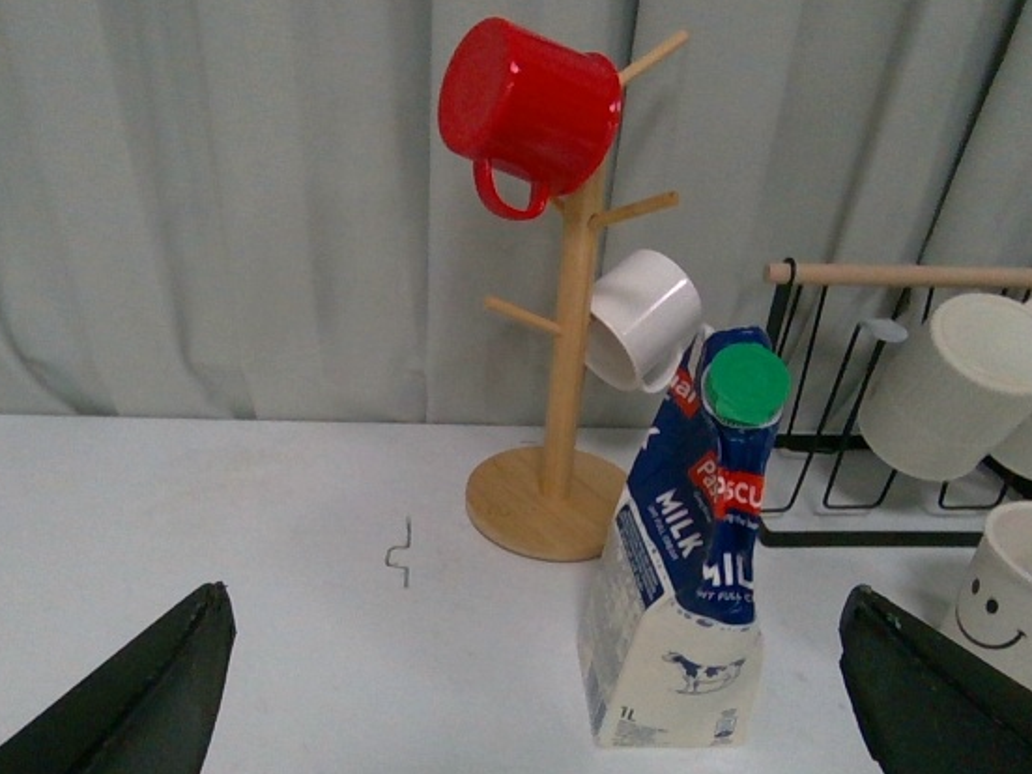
- If you extend the line from the cup through the green cap at pixel 746,380 beyond the green cap at pixel 746,380, does it keep heading right or left horizontally?
= right
- Which direction, left or right, in the image should the cup be carried to place it onto the green cap at pixel 746,380?
= right
- On a crowded shelf, which would be easier to squeeze into a gap, the cup or the green cap at pixel 746,380?
= the green cap
